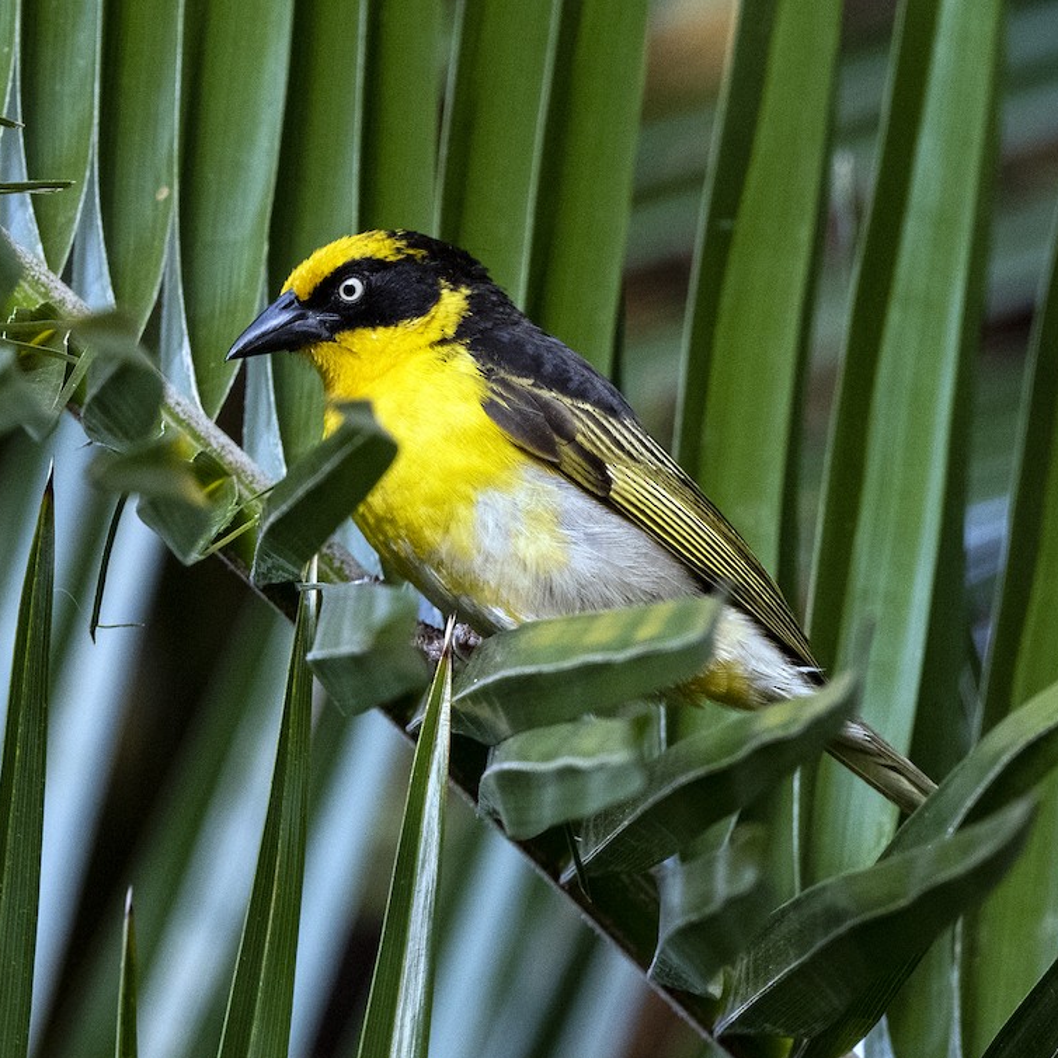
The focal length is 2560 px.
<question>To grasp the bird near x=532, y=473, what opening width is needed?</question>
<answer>Roughly 0.047 m.</answer>
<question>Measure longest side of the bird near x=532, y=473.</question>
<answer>Roughly 0.138 m.</answer>
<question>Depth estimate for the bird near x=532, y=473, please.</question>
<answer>Roughly 0.435 m.</answer>
